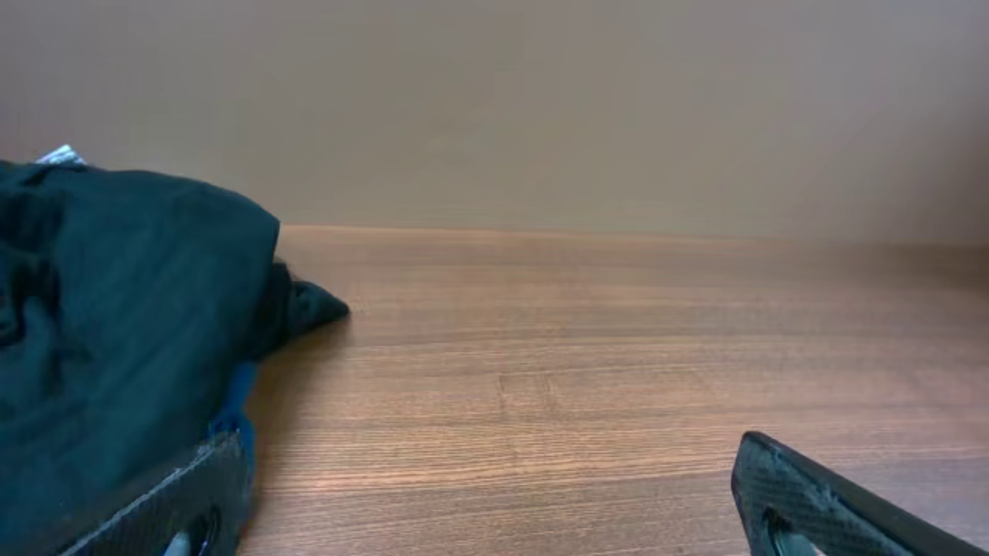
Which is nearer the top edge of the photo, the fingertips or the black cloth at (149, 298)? The black cloth at (149, 298).
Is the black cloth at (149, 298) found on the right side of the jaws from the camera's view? Nope.
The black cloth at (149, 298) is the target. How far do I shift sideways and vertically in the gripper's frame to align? 0.196 meters to the left; 0.062 meters down.
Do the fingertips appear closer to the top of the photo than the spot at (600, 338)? Nope.
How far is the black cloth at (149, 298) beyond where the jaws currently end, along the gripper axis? 0.177 meters.
